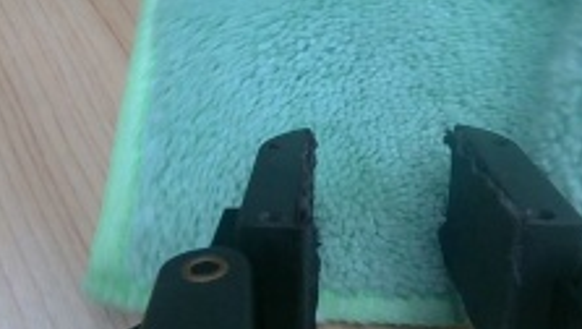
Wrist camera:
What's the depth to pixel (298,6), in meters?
0.123 meters.
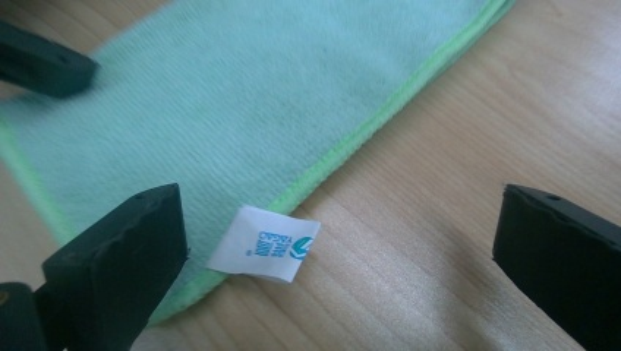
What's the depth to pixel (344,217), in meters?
0.113 meters.
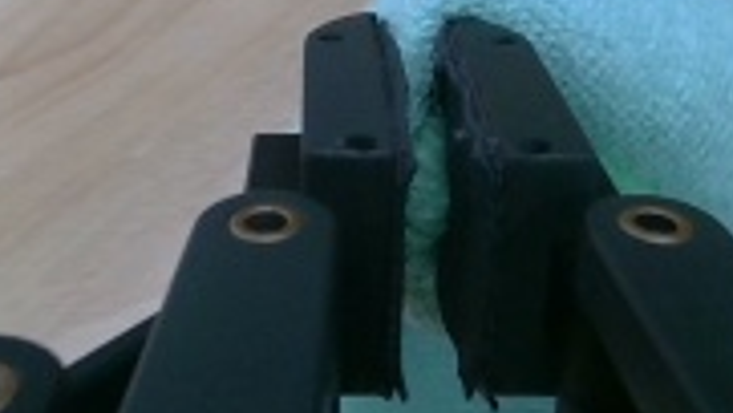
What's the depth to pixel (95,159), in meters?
0.182 meters.
